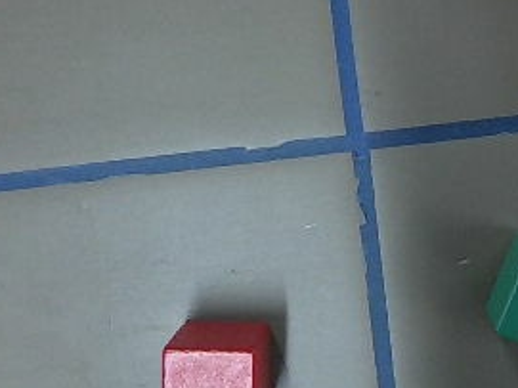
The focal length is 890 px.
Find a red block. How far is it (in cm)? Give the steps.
Position in the image: (218, 369)
Edges: (163, 380), (272, 380)
Span in the image = 272 - 163 = 109 px
Actual span ≈ 5.8 cm
Distance = focal length * actual span / span in the image = 890 * 5.8 / 109 = 47.4 cm
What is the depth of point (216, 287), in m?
0.498
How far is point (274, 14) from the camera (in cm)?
49.0
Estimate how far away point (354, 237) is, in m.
0.496
